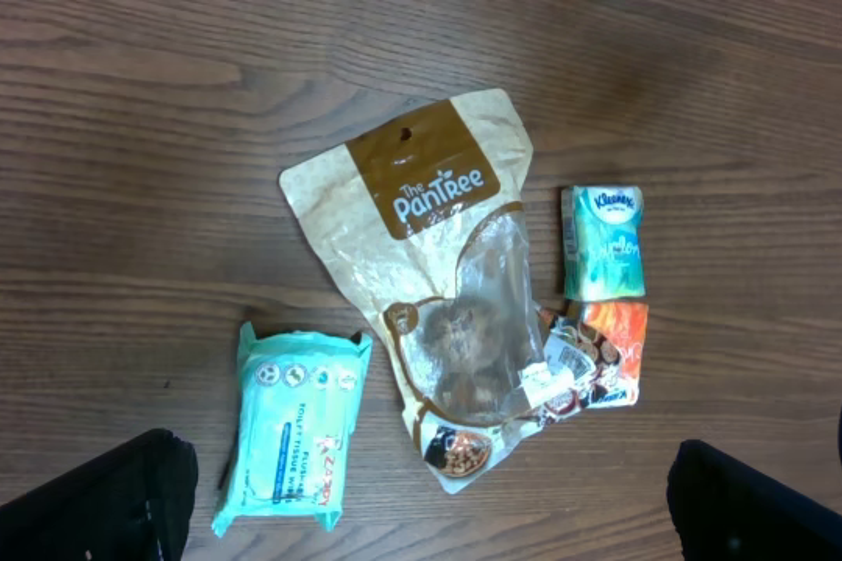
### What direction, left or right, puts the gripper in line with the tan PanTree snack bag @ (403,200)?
left

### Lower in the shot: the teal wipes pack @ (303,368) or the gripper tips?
the gripper tips

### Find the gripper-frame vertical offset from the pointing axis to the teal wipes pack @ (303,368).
down 0.10m

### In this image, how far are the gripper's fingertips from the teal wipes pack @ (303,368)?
roughly 0.21m

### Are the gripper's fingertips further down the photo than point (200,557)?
no

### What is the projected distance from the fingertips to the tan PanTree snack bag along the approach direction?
roughly 0.21m

